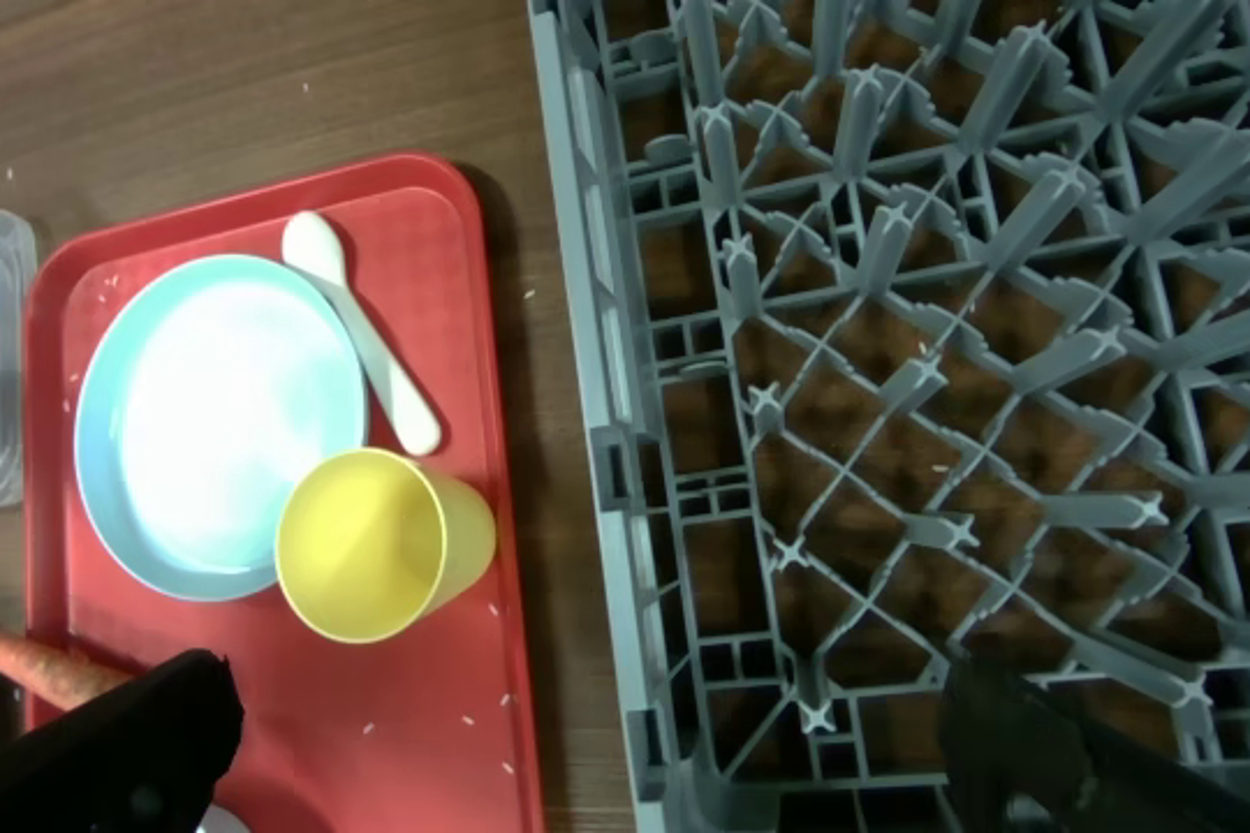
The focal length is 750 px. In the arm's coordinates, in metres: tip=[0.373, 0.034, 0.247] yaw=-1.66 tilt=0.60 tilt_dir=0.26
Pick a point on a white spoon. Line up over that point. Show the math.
White spoon: pixel (309, 241)
Where the gripper would land: (714, 563)
Error right in the picture: about -0.212 m
Error up in the picture: about 0.166 m
Picture right, in the arm's axes = (cos(yaw), sin(yaw)) = (cos(-1.66), sin(-1.66)) = (-0.089, -0.996)
Picture up, in the arm's axes = (-sin(yaw), cos(yaw)) = (0.996, -0.089)
Move = error right * picture right + error up * picture up = -0.212 * (-0.089, -0.996) + 0.166 * (0.996, -0.089) = (0.184, 0.196) m
New position = tip + move = (0.373, 0.034) + (0.184, 0.196) = (0.557, 0.230) m
Distance to move = sqrt(0.184^2 + 0.196^2) = 0.269 m
Lined up already (within 0.02 m)? 0.269 >= 0.02, so no
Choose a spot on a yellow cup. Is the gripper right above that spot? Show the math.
Yellow cup: pixel (387, 533)
Where the gripper would land: (714, 563)
Error right in the picture: about -0.155 m
Error up in the picture: about 0.012 m
Picture right, in the arm's axes = (cos(yaw), sin(yaw)) = (cos(-1.66), sin(-1.66)) = (-0.089, -0.996)
Picture up, in the arm's axes = (-sin(yaw), cos(yaw)) = (0.996, -0.089)
Move = error right * picture right + error up * picture up = -0.155 * (-0.089, -0.996) + 0.012 * (0.996, -0.089) = (0.026, 0.153) m
New position = tip + move = (0.373, 0.034) + (0.026, 0.153) = (0.399, 0.187) m
Distance to move = sqrt(0.026^2 + 0.153^2) = 0.155 m
Lined up (within 0.02 m)? 0.155 >= 0.02, so no
